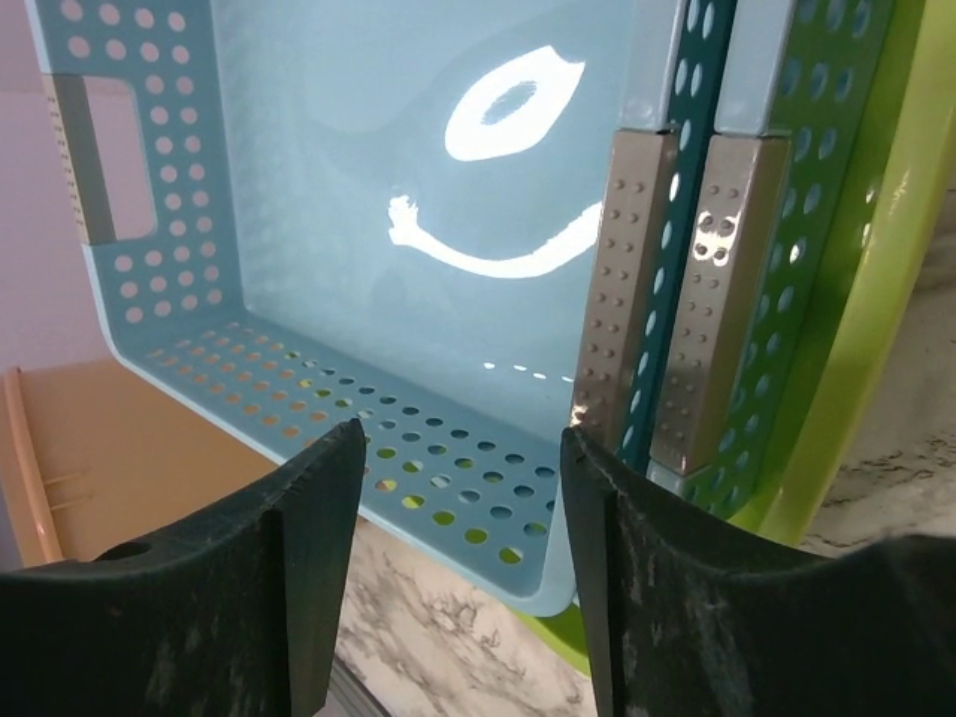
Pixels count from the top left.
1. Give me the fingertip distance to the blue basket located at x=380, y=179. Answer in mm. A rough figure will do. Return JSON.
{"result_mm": 172}
